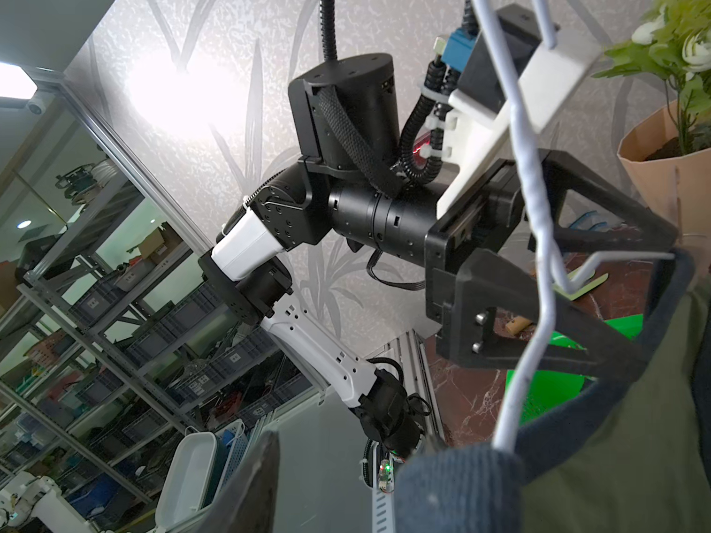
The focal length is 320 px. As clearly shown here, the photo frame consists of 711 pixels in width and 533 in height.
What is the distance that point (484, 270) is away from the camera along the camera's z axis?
0.142 meters

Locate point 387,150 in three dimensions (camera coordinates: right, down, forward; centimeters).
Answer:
(2.1, -7.2, 21.1)

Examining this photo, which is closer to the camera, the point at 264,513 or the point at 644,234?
the point at 264,513

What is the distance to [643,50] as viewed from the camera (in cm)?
44.0

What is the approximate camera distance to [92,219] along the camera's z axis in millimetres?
2030

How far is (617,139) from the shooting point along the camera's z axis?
657mm

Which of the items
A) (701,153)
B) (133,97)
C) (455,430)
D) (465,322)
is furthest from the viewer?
(133,97)

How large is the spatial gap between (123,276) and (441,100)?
8.141 ft

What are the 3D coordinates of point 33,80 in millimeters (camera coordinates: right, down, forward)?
(-604, -325, 580)

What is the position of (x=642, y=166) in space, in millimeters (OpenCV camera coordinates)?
(389, -127, 438)

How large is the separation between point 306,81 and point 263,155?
0.548m

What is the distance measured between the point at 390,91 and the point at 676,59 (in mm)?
442

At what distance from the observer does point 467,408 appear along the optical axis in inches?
21.66

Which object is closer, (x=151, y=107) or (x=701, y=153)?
(x=701, y=153)

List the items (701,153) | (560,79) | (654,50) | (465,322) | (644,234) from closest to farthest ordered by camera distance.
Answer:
(560,79)
(465,322)
(644,234)
(701,153)
(654,50)

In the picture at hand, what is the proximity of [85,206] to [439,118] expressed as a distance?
2.569m

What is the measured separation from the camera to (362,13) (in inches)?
23.82

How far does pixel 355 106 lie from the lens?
19.3cm

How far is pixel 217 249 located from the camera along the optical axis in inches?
15.87

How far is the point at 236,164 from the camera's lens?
28.17 inches

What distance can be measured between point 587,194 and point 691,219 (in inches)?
15.76

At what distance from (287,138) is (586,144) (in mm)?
628

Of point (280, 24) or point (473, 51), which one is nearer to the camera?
point (473, 51)
